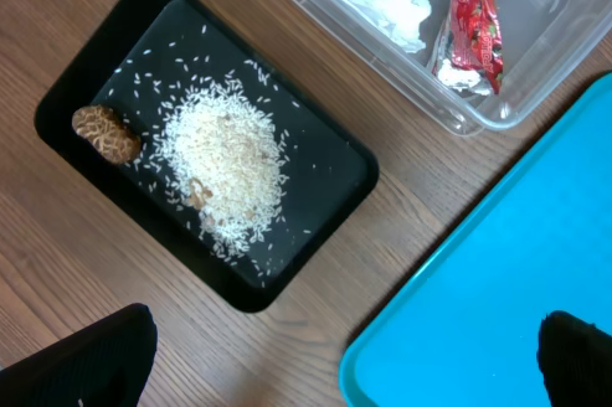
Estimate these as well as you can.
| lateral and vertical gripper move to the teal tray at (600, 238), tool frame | 236 millimetres to the right, 139 millimetres down |
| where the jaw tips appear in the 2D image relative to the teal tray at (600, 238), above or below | below |
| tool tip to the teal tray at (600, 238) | 368 millimetres |
